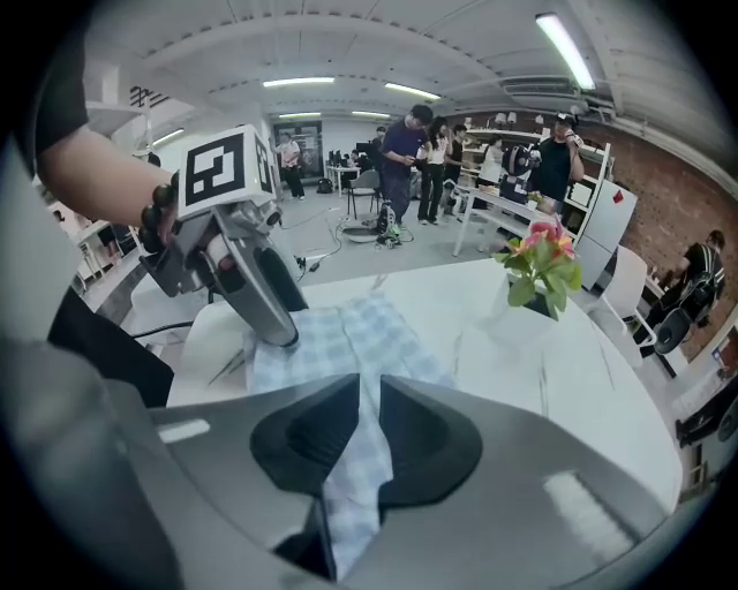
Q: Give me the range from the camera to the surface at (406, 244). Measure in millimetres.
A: 2108 millimetres.
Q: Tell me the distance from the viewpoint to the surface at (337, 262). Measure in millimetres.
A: 1763 millimetres.
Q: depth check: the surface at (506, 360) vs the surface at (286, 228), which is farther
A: The surface at (286, 228).
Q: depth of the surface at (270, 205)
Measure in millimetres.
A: 152 millimetres.
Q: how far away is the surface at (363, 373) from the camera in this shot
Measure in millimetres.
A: 156 millimetres.
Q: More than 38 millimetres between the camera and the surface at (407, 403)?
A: Yes.
